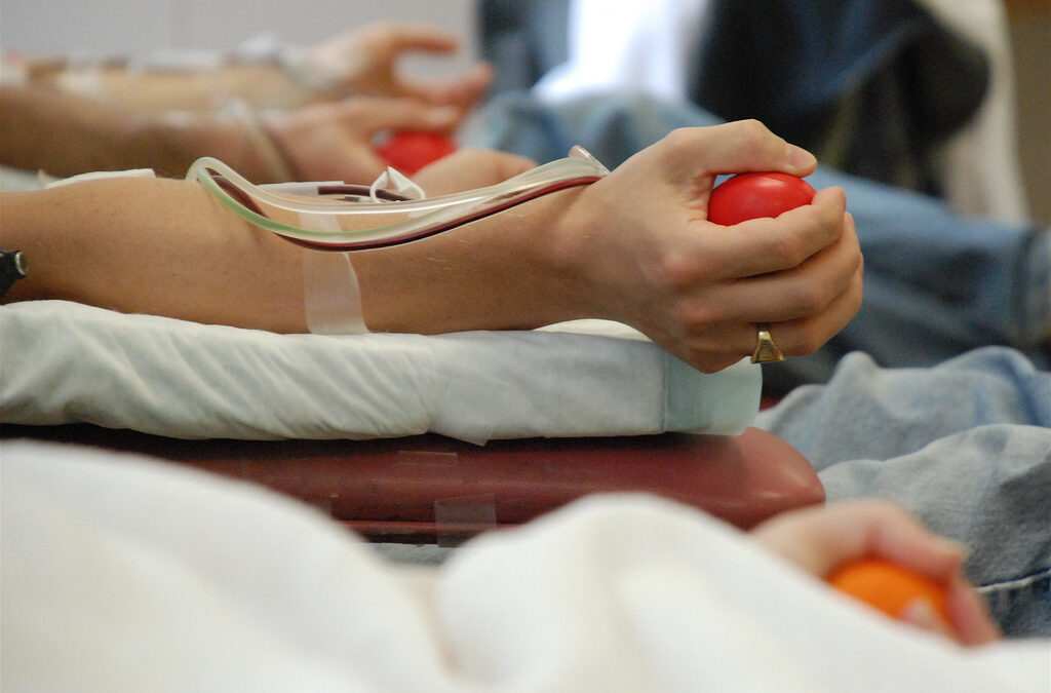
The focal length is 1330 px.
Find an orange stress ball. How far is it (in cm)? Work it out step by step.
Location: (890, 587)
Opposite edges: (832, 573), (947, 601)
Size in the image = sqrt((947 - 832)^2 + (601 - 573)^2) = 118 px
Physical size: about 4.1 cm
Distance = focal length * physical size / size in the image = 1330 * 4.1 / 118 = 46.2 cm
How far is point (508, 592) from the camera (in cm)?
44.0
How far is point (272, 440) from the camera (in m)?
0.684
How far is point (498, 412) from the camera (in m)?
0.682
